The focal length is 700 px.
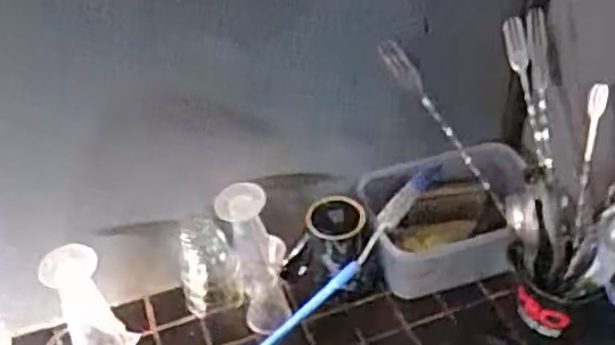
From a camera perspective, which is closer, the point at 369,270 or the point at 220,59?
the point at 220,59

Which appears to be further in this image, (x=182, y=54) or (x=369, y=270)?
(x=369, y=270)

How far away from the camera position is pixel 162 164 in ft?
2.34

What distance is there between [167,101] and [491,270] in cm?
38.8

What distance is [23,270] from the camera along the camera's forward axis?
0.76 metres

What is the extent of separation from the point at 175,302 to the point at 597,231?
1.517 feet

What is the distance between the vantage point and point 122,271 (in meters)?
0.78

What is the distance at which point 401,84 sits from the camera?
64.0 centimetres

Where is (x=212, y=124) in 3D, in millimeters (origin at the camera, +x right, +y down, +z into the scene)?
(-93, -47, 688)

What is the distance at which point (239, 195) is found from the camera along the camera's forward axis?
74.9cm

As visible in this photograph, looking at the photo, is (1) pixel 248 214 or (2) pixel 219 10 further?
(1) pixel 248 214

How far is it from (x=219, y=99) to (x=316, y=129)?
98mm

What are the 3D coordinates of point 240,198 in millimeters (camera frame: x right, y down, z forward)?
(-71, 28, 750)

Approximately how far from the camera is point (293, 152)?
0.73m

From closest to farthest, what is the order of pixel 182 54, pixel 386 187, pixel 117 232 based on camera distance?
pixel 182 54, pixel 117 232, pixel 386 187

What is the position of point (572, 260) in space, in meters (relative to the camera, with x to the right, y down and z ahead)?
(0.257, 0.085, 0.678)

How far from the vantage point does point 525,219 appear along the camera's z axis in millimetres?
620

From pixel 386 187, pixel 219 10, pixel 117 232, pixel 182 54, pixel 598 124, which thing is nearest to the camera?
pixel 219 10

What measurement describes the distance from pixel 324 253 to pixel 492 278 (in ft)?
0.66

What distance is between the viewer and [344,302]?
2.571ft

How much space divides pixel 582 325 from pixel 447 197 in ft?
0.74

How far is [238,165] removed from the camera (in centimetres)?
72.9

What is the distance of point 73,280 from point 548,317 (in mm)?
461
